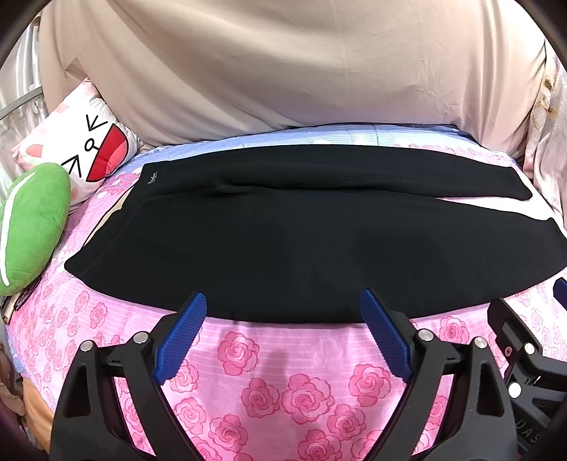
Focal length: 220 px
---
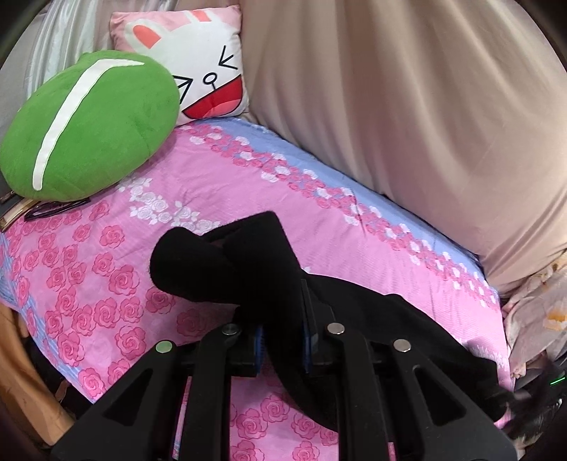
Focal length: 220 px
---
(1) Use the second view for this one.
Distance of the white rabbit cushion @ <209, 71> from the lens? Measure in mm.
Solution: 392
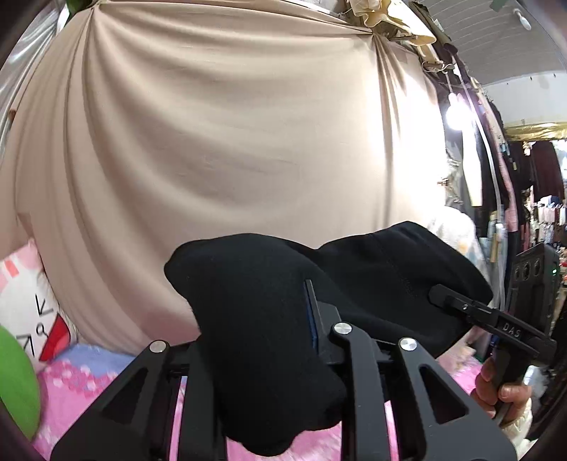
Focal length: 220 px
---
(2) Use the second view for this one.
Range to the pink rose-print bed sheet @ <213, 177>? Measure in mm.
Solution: 373
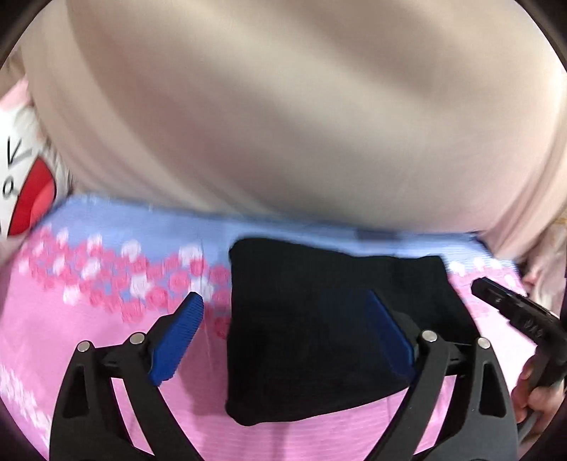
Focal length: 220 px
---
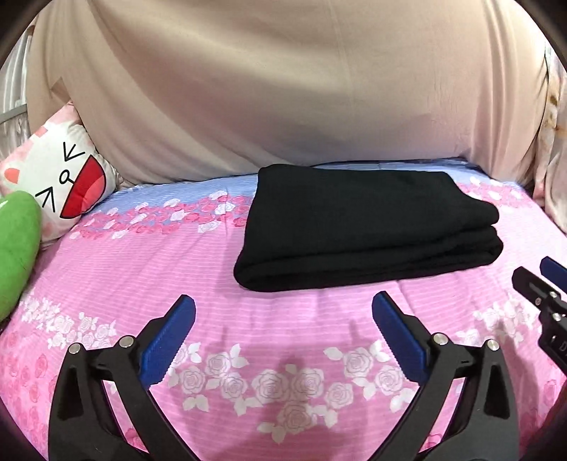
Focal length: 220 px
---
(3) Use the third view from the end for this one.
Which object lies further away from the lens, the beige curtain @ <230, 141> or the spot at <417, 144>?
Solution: spot at <417, 144>
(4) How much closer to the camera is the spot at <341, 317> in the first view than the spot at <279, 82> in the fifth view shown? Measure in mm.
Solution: 116
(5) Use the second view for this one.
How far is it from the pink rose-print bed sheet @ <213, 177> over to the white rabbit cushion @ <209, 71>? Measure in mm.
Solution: 285
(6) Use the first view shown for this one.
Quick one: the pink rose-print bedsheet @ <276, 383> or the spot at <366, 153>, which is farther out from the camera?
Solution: spot at <366, 153>
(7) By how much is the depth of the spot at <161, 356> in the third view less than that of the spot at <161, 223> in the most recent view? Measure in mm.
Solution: 277
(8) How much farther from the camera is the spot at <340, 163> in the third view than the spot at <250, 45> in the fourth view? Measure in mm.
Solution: 414
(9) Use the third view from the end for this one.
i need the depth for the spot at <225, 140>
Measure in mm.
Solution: 425
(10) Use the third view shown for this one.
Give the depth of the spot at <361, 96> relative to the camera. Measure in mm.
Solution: 526
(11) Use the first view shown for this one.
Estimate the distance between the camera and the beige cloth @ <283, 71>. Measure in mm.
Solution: 339
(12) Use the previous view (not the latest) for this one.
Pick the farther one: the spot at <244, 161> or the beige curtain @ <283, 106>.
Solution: spot at <244, 161>
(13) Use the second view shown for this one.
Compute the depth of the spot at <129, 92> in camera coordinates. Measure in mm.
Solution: 218
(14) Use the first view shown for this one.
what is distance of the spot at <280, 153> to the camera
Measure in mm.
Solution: 353
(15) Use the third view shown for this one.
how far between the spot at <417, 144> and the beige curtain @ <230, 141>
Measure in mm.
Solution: 648
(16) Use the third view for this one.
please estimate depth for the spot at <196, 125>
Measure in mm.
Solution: 398
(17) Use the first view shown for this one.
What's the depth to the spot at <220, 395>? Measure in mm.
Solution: 128
